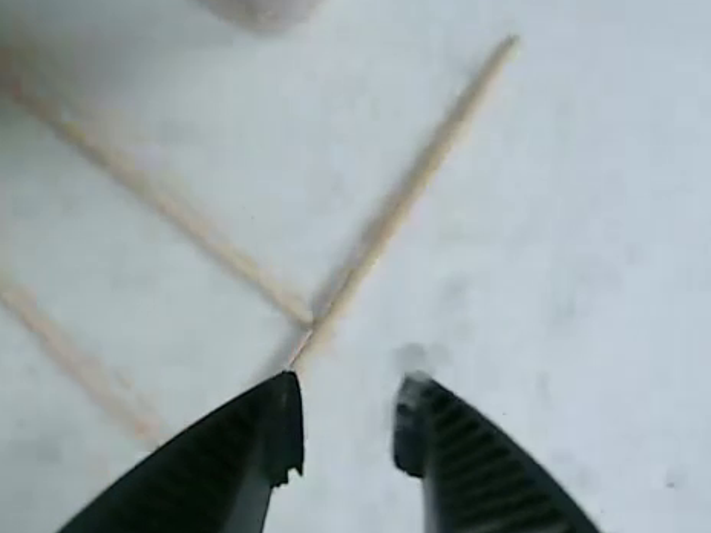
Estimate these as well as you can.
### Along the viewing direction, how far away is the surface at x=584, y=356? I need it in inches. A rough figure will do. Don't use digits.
ten inches

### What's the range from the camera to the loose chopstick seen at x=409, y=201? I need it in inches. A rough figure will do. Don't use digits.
ten inches

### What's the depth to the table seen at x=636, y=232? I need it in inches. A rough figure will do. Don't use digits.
ten inches

